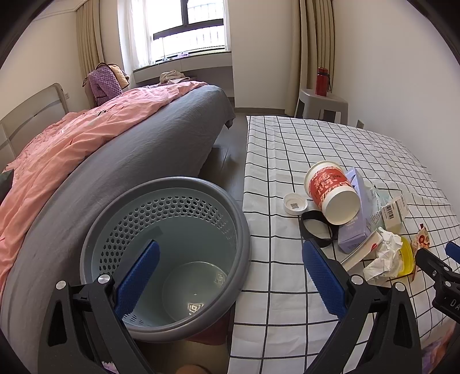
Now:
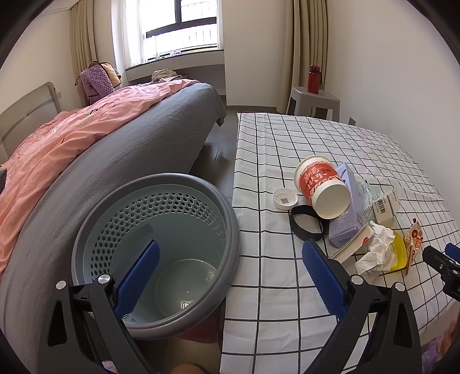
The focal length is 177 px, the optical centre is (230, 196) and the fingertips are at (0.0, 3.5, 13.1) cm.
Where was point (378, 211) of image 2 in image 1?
[387, 217]
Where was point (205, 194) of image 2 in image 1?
[215, 198]
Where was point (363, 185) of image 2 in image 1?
[372, 190]
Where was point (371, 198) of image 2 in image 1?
[380, 203]
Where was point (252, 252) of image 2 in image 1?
[262, 257]
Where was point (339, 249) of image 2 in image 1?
[348, 255]
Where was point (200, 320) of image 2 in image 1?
[209, 325]
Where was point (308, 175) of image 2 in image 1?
[319, 180]
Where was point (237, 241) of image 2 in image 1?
[248, 246]
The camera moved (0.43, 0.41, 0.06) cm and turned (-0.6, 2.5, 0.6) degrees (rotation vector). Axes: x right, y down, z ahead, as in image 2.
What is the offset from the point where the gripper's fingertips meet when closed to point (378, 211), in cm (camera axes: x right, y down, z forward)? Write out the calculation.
Match in image 1: (387, 217)
Lens distortion: too large to triangulate
Estimated depth ~ 20.1 cm
Right of the camera ~ 22.7 cm
Down from the camera ~ 2.3 cm
From the fingertips = (right, down, depth) - fingertips = (22.7, 2.3, 20.1) - (0.0, 3.5, 13.1) = (22.7, -1.2, 7.0) cm
Would the fingertips close on that exact spot? no
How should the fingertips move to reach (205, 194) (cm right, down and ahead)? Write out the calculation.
Match in image 1: (215, 198)
Lens distortion: small
Corrected for the turn = (215, 198) rotated by (0.6, -2.5, -0.6) degrees = (207, 196)
Disparity in x = 207 - 205 = 2 px, too small to triangulate
Estimated depth ~ 27.3 cm
Right of the camera = (x - centre x) * depth / focal length = (205 - 230) * 27.3 / 177 = -3.9 cm
Down from the camera = (y - centre y) * depth / focal length = (194 - 196) * 27.3 / 177 = -0.3 cm
From the fingertips = (right, down, depth) - fingertips = (-3.9, -0.3, 27.3) - (0.0, 3.5, 13.1) = (-3.9, -3.8, 14.2) cm
Would the fingertips close on that exact spot? no
